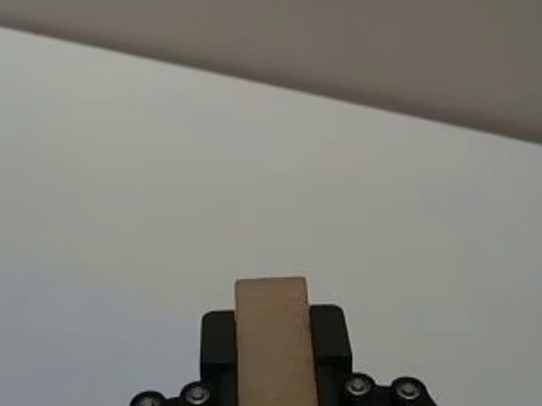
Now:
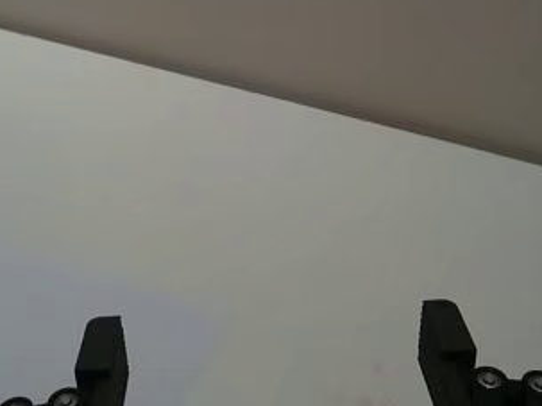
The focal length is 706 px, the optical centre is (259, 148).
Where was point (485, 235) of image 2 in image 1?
out of view
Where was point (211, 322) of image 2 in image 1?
out of view
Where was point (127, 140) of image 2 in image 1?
[303, 198]
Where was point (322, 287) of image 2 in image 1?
out of view
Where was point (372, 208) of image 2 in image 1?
out of view
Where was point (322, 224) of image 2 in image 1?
out of view
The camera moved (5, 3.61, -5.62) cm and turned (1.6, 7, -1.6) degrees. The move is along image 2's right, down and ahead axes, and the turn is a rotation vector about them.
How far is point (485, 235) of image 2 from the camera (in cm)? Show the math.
In image 1: out of view, so can't triangulate
Depth ≈ 35.0 cm
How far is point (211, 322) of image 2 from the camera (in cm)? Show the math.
In image 1: out of view, so can't triangulate
Depth ≈ 29.9 cm
